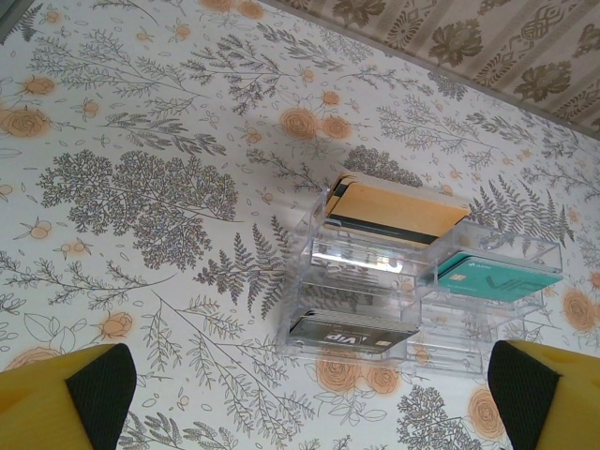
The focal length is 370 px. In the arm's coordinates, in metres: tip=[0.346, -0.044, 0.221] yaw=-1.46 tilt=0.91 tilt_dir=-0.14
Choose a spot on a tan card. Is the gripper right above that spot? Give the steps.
Tan card: at (398, 211)
Where the gripper would land: (224, 378)
Offset right in the image: about 0.096 m
Offset up in the image: about 0.102 m
Image right, in the arm's axes = (cos(yaw), sin(yaw)) = (cos(-1.46), sin(-1.46)) = (0.111, -0.994)
Image up, in the arm's axes = (-sin(yaw), cos(yaw)) = (0.994, 0.111)
Move = offset right * image right + offset up * image up = 0.096 * (0.111, -0.994) + 0.102 * (0.994, 0.111) = (0.112, -0.084) m
New position = tip + move = (0.346, -0.044) + (0.112, -0.084) = (0.458, -0.128) m
Distance to move = sqrt(0.112^2 + (-0.084)^2) = 0.140 m
Lined up (within 0.02 m)? 0.140 >= 0.02, so no
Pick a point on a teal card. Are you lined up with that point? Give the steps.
Teal card: at (497, 277)
Where the gripper would land: (224, 378)
Offset right in the image: about 0.190 m
Offset up in the image: about 0.068 m
Image right, in the arm's axes = (cos(yaw), sin(yaw)) = (cos(-1.46), sin(-1.46)) = (0.111, -0.994)
Image up, in the arm's axes = (-sin(yaw), cos(yaw)) = (0.994, 0.111)
Move = offset right * image right + offset up * image up = 0.190 * (0.111, -0.994) + 0.068 * (0.994, 0.111) = (0.089, -0.181) m
New position = tip + move = (0.346, -0.044) + (0.089, -0.181) = (0.435, -0.225) m
Distance to move = sqrt(0.089^2 + (-0.181)^2) = 0.202 m
Lined up (within 0.02 m)? 0.202 >= 0.02, so no
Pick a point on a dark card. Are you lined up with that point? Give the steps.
Dark card: at (352, 333)
Where the gripper would land: (224, 378)
Offset right in the image: about 0.087 m
Offset up in the image: about 0.031 m
Image right, in the arm's axes = (cos(yaw), sin(yaw)) = (cos(-1.46), sin(-1.46)) = (0.111, -0.994)
Image up, in the arm's axes = (-sin(yaw), cos(yaw)) = (0.994, 0.111)
Move = offset right * image right + offset up * image up = 0.087 * (0.111, -0.994) + 0.031 * (0.994, 0.111) = (0.040, -0.083) m
New position = tip + move = (0.346, -0.044) + (0.040, -0.083) = (0.386, -0.127) m
Distance to move = sqrt(0.040^2 + (-0.083)^2) = 0.092 m
Lined up (within 0.02 m)? 0.092 >= 0.02, so no
